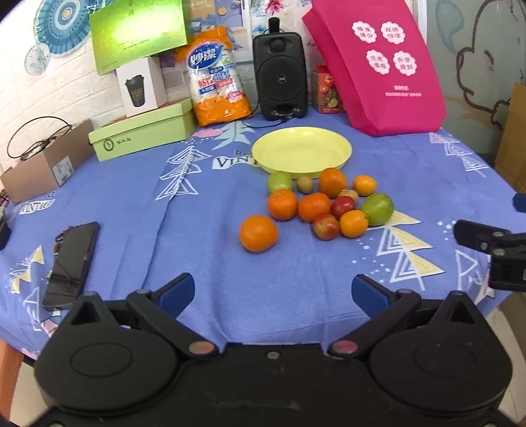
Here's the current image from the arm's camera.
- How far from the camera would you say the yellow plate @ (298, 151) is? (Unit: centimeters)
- 45.5 cm
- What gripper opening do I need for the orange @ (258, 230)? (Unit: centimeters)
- 4.3 cm
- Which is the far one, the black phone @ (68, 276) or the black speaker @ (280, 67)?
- the black speaker
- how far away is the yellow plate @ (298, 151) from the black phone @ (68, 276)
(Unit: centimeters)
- 44.5 cm
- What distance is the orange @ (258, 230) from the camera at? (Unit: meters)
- 0.267 m
